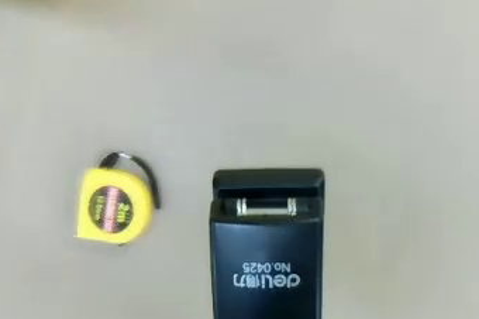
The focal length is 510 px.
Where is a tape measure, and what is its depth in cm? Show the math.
Location: (119, 201)
Opposite edges: (112, 242), (128, 154)
Size in the image = √((128 − 112)² + (242 − 154)²) = 89 px
True size ≈ 7.2 cm
Distance = focal length × true size ÷ size in the image = 510 × 7.2 ÷ 89 = 41.3 cm
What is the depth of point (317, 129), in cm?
40.4
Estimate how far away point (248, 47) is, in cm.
38.8
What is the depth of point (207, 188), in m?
0.416
